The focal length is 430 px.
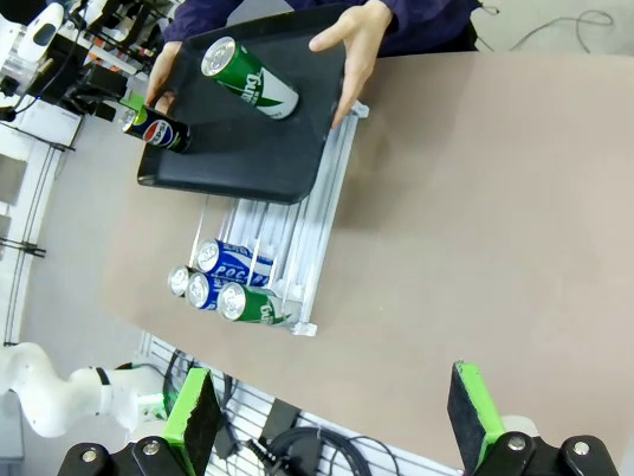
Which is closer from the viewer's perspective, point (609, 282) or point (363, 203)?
point (609, 282)

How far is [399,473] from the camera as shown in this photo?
65.7 cm

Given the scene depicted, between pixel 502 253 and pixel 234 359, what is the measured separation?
478mm

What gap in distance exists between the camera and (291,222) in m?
0.715

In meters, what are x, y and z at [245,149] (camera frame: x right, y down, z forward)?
(-0.102, -0.125, 0.599)

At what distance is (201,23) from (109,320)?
2.305 m

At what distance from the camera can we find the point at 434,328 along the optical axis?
0.545 metres

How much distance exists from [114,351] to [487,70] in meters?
2.579

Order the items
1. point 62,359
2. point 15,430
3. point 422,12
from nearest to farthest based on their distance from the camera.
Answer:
1. point 422,12
2. point 62,359
3. point 15,430

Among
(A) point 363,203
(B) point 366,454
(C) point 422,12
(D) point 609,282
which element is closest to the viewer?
(D) point 609,282

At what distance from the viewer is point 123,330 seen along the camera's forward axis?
240.0cm

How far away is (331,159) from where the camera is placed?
2.288 ft

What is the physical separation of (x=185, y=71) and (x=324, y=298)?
48.8 centimetres

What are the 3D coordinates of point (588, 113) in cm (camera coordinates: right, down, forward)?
(36.1, -17.0, 48.0)

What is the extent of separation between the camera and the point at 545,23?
139.1cm

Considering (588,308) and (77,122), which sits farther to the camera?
(77,122)

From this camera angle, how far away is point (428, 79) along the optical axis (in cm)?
63.1

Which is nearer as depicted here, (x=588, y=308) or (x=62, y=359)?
(x=588, y=308)

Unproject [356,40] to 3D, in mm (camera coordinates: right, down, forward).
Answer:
(44, -231, 468)

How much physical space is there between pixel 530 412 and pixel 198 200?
0.730 meters

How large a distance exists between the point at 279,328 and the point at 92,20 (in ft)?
8.425

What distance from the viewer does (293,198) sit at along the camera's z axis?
1.704 ft

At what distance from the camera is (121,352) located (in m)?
2.382
